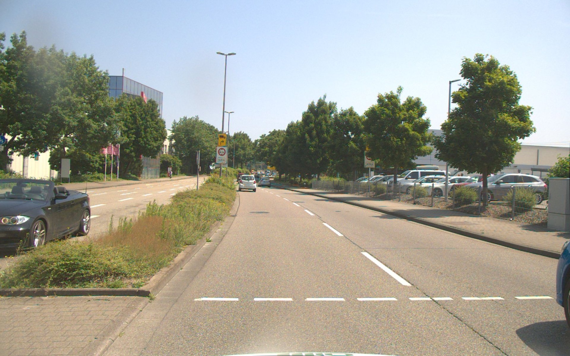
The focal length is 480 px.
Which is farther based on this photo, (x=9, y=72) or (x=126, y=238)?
(x=9, y=72)

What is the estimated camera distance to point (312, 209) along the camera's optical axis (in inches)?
871

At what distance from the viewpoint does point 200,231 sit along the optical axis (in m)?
11.1

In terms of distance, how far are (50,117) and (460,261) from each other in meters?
38.9

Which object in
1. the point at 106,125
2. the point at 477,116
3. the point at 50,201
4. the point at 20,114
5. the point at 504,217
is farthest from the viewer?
the point at 106,125

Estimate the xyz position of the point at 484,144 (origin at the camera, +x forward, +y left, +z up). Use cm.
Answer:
(1959, -796, 118)

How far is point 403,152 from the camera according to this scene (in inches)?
1253

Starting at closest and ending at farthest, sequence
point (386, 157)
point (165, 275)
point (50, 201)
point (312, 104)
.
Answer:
point (165, 275)
point (50, 201)
point (386, 157)
point (312, 104)

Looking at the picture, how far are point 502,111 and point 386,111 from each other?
11.2 metres

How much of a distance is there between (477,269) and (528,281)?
3.49 feet

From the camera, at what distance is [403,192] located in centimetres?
2872

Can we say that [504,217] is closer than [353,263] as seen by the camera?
No

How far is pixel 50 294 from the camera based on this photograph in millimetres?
5750

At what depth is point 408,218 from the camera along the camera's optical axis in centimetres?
1858

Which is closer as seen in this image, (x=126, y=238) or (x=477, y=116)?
(x=126, y=238)

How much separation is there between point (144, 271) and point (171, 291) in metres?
0.54

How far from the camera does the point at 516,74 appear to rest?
21.2 metres

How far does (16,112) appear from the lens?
40.4m

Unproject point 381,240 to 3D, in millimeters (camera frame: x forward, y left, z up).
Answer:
(11997, -2288, -1553)

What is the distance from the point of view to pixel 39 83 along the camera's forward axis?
1511 inches

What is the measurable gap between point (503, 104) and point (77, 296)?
1856 cm

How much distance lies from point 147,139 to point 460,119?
192ft

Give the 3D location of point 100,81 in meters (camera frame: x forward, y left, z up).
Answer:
(52.02, 20.52, 9.72)
